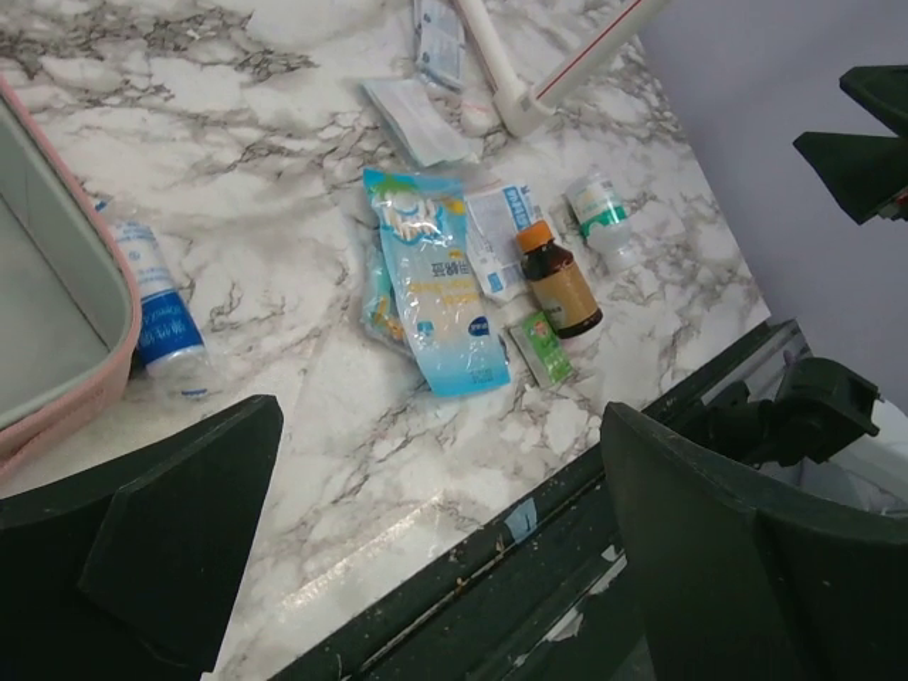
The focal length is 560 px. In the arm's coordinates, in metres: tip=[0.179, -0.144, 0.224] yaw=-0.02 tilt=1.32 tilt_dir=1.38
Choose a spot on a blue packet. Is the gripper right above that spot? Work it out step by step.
Blue packet: at (461, 361)
Where the gripper would land: (236, 500)
Gap right in the image ≈ 0.138 m
Gap up in the image ≈ 0.108 m
Image right, in the arm's axes = (cos(yaw), sin(yaw)) = (cos(-0.02), sin(-0.02)) = (1.000, -0.020)
Image up, in the arm's axes = (-sin(yaw), cos(yaw)) = (0.020, 1.000)
Move = gap right × image right + gap up × image up = 0.138 × (1.000, -0.020) + 0.108 × (0.020, 1.000) = (0.140, 0.105) m
Target = tip + move = (0.179, -0.144) + (0.140, 0.105) = (0.319, -0.039) m
Distance to move = √(0.140² + 0.105²) = 0.175 m
Lined up (within 0.02 m)? 0.175 ≥ 0.02, so no
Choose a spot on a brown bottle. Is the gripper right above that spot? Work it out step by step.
Brown bottle: at (562, 291)
Where the gripper would land: (236, 500)
Gap right in the image ≈ 0.224 m
Gap up in the image ≈ 0.182 m
Image right, in the arm's axes = (cos(yaw), sin(yaw)) = (cos(-0.02), sin(-0.02)) = (1.000, -0.020)
Image up, in the arm's axes = (-sin(yaw), cos(yaw)) = (0.020, 1.000)
Move = gap right × image right + gap up × image up = 0.224 × (1.000, -0.020) + 0.182 × (0.020, 1.000) = (0.228, 0.178) m
Target = tip + move = (0.179, -0.144) + (0.228, 0.178) = (0.407, 0.034) m
Distance to move = √(0.228² + 0.178²) = 0.289 m
Lined up (within 0.02 m)? 0.289 ≥ 0.02, so no
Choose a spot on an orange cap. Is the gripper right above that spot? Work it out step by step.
Orange cap: at (536, 234)
Where the gripper would land: (236, 500)
Gap right in the image ≈ 0.196 m
Gap up in the image ≈ 0.224 m
Image right, in the arm's axes = (cos(yaw), sin(yaw)) = (cos(-0.02), sin(-0.02)) = (1.000, -0.020)
Image up, in the arm's axes = (-sin(yaw), cos(yaw)) = (0.020, 1.000)
Move = gap right × image right + gap up × image up = 0.196 × (1.000, -0.020) + 0.224 × (0.020, 1.000) = (0.200, 0.220) m
Target = tip + move = (0.179, -0.144) + (0.200, 0.220) = (0.379, 0.076) m
Distance to move = √(0.200² + 0.220²) = 0.297 m
Lined up (within 0.02 m)? 0.297 ≥ 0.02, so no
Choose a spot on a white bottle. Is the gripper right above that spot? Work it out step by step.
White bottle: at (593, 199)
Where the gripper would land: (236, 500)
Gap right in the image ≈ 0.281 m
Gap up in the image ≈ 0.302 m
Image right, in the arm's axes = (cos(yaw), sin(yaw)) = (cos(-0.02), sin(-0.02)) = (1.000, -0.020)
Image up, in the arm's axes = (-sin(yaw), cos(yaw)) = (0.020, 1.000)
Move = gap right × image right + gap up × image up = 0.281 × (1.000, -0.020) + 0.302 × (0.020, 1.000) = (0.287, 0.296) m
Target = tip + move = (0.179, -0.144) + (0.287, 0.296) = (0.466, 0.152) m
Distance to move = √(0.287² + 0.296²) = 0.412 m
Lined up (within 0.02 m)? 0.412 ≥ 0.02, so no
